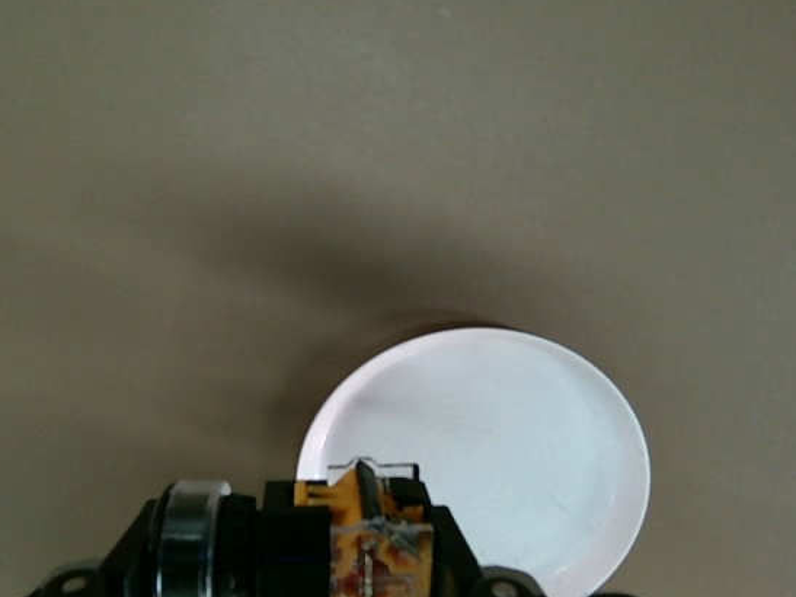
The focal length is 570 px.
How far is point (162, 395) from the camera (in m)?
0.312
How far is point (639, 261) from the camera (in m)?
0.281
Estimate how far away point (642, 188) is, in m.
0.272
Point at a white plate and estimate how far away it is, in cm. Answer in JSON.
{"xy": [523, 437], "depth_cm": 30.6}
